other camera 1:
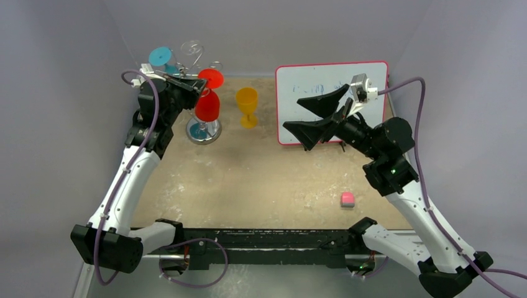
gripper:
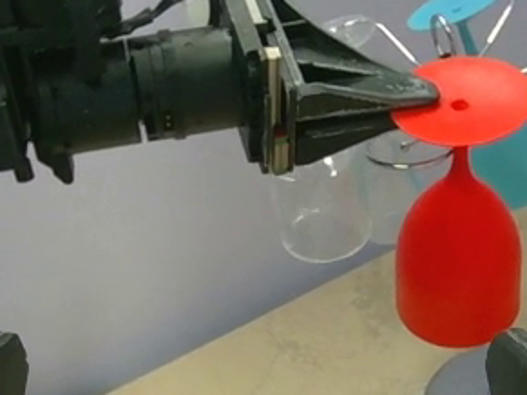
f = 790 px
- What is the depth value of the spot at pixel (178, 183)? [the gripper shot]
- approx. 85.5 centimeters
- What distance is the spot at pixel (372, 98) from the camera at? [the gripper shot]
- approx. 41.1 centimeters
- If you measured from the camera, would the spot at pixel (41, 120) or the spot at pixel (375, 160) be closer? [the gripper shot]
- the spot at pixel (41, 120)
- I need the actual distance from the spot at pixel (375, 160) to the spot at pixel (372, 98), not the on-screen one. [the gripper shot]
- approx. 12.6 centimeters
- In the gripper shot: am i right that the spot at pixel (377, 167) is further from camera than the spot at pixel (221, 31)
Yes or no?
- yes
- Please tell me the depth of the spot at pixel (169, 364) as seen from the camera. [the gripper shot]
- approx. 87.9 centimeters
